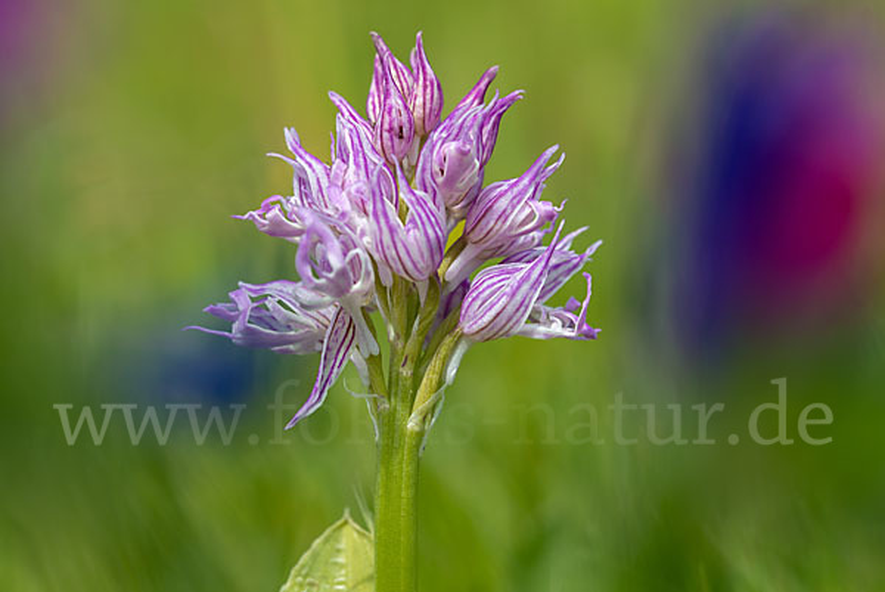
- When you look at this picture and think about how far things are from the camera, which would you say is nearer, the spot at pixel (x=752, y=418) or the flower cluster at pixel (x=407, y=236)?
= flower cluster at pixel (x=407, y=236)
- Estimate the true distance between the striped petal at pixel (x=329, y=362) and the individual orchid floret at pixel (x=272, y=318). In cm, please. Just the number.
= 0.9
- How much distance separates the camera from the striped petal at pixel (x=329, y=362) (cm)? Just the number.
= 16.5
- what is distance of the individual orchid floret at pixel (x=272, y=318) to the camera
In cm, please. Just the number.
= 16.8
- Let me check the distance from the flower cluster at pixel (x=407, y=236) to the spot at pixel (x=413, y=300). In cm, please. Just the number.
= 1.0
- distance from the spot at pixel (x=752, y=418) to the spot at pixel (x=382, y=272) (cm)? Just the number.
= 9.5
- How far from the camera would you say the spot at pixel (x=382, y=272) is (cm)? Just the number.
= 16.2
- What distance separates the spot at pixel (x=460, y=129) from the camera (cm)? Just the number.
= 16.3
